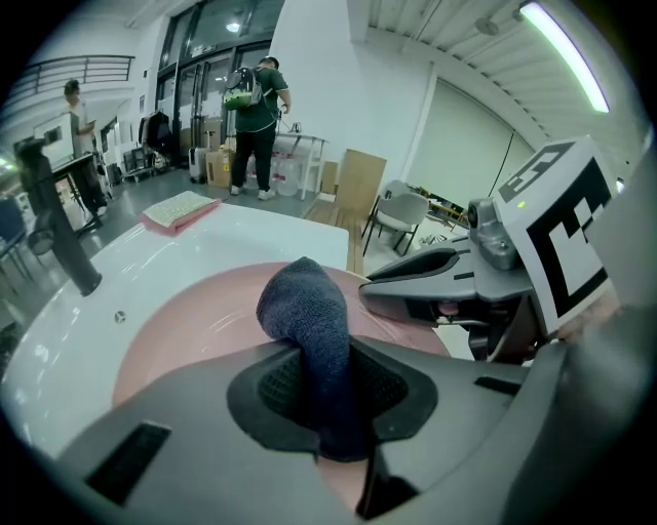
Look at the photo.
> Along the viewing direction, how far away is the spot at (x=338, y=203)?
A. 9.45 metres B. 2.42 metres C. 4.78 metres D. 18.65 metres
B
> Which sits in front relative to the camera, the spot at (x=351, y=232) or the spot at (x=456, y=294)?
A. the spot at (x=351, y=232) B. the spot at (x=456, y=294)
B
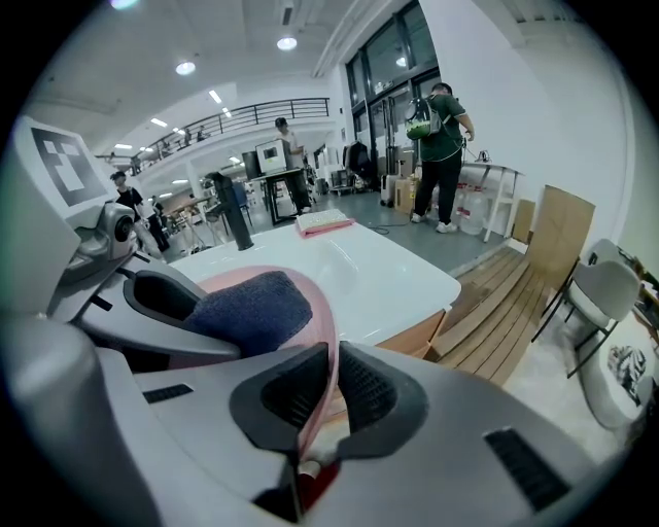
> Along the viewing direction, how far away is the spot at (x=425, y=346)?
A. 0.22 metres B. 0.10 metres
A
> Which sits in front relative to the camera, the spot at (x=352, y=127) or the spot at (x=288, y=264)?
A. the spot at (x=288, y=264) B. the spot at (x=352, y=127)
A
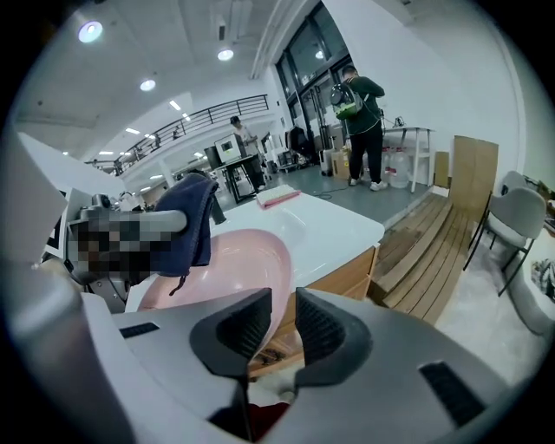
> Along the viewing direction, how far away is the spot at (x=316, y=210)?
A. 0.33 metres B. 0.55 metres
A
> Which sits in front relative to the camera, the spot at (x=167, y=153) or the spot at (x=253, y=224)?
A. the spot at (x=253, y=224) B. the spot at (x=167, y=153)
A
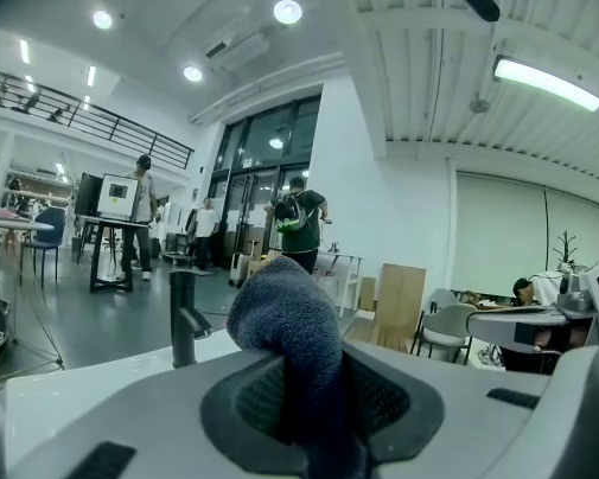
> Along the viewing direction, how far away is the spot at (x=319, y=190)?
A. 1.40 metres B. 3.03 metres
B
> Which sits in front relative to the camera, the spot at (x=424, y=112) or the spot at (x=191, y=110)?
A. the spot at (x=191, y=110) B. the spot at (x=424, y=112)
B
